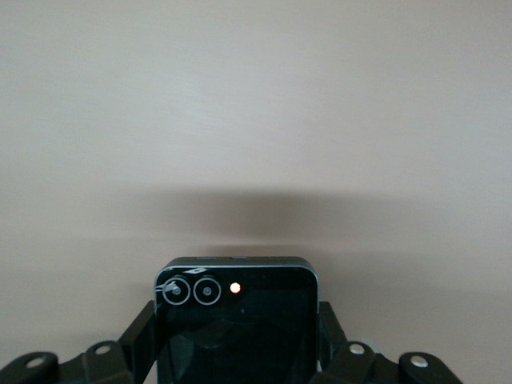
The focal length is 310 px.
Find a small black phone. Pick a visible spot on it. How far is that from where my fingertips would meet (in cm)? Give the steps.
Where the fingertips would meet: at (239, 312), depth ≈ 16.4 cm
Small black phone: at (237, 318), depth ≈ 14.1 cm
Forward = object depth − fingertip depth = 14.1 − 16.4 = -2.3 cm
Right of the fingertips ≈ 0.1 cm
Down from the fingertips ≈ -0.6 cm
Distance = √(forward² + right² + down²) = √((-2.3)² + 0.1² + (-0.6)²) = 2.4 cm
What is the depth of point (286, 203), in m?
0.207
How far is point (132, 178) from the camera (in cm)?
20.1
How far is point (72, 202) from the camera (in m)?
0.202
